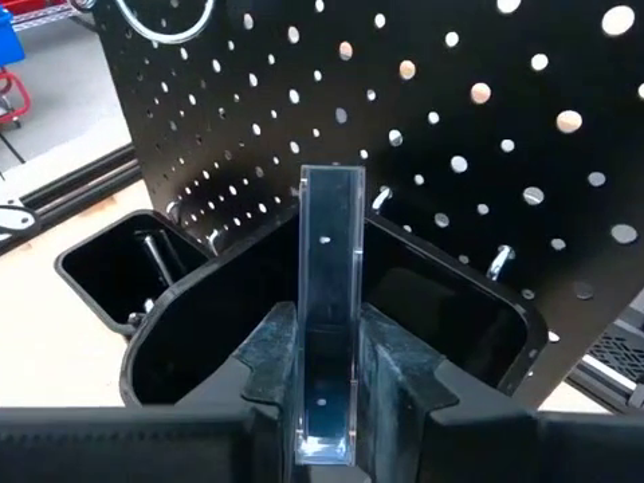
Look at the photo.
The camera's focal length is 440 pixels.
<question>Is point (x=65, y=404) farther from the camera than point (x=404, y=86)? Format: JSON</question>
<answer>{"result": true}</answer>
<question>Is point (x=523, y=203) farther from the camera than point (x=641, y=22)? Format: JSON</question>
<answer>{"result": true}</answer>
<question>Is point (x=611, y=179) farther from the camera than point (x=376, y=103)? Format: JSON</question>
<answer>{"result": false}</answer>
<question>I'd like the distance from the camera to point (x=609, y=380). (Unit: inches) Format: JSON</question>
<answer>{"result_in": 16.6}</answer>
